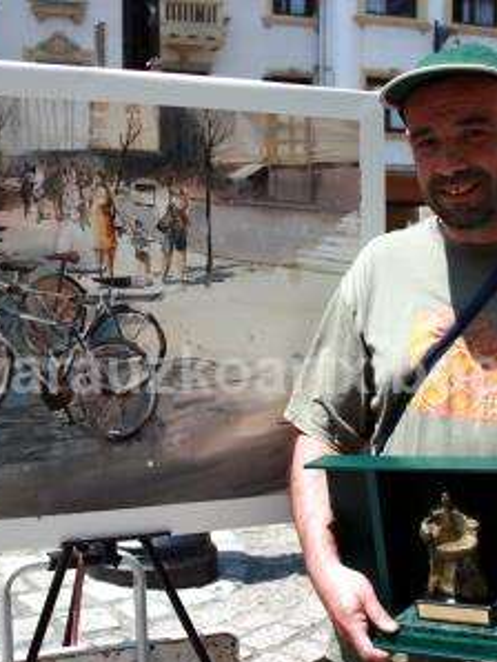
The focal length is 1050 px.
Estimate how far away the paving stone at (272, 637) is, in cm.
387.1
